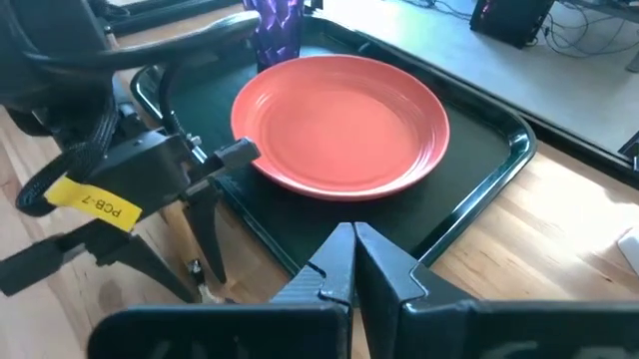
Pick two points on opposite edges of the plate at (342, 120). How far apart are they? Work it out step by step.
Physical size ≈ 24.1 cm
Opposite edges: (232, 128), (448, 128)
Size in pixels = 448 − 232 = 216 px
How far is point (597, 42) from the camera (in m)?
2.54
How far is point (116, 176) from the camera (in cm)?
17.6
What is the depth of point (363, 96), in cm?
44.5
